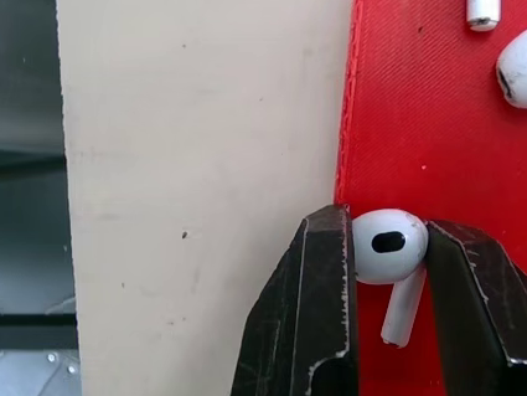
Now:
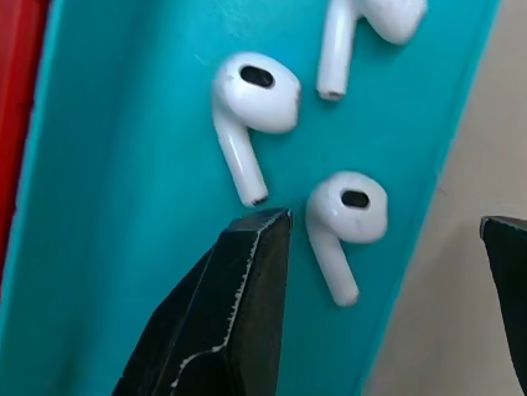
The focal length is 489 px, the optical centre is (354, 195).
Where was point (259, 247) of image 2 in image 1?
on the gripper
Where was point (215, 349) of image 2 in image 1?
on the gripper
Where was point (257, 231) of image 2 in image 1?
on the gripper
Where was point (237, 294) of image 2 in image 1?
on the gripper
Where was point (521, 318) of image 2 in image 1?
on the gripper
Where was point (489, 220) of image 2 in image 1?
on the gripper
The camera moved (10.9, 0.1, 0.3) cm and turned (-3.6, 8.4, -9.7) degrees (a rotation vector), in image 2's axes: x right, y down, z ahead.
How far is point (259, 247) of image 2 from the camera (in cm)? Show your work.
Same point in image 1: it moves with the camera, so can't triangulate
Depth ~ 7.7 cm
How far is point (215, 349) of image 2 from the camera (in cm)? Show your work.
Same point in image 1: it moves with the camera, so can't triangulate
Depth ~ 5.8 cm
